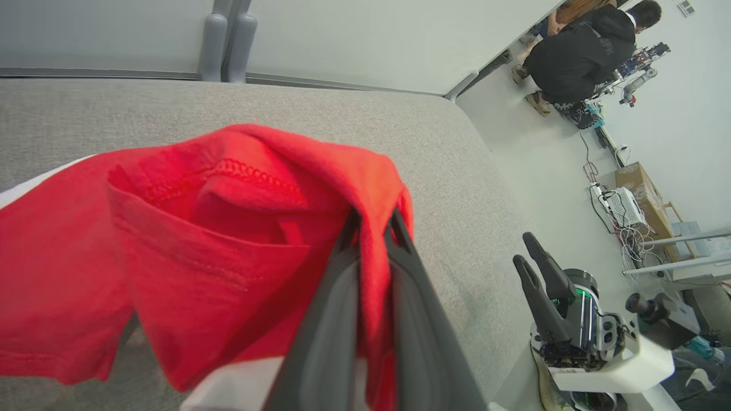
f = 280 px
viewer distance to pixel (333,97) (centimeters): 39
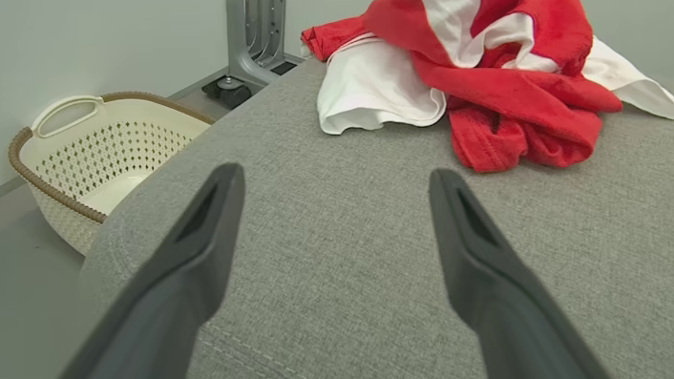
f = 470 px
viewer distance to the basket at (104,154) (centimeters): 71
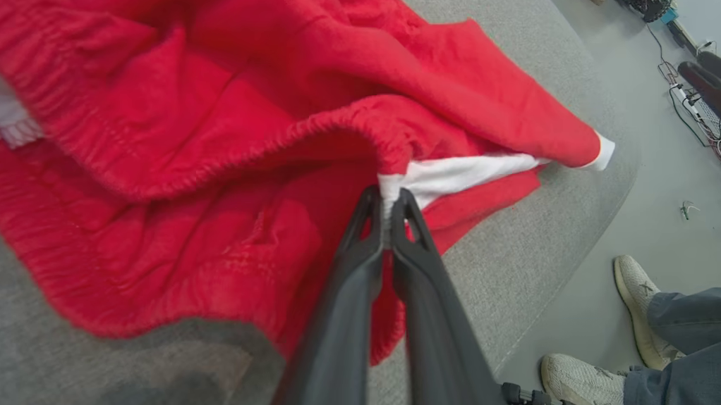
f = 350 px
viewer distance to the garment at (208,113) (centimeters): 12
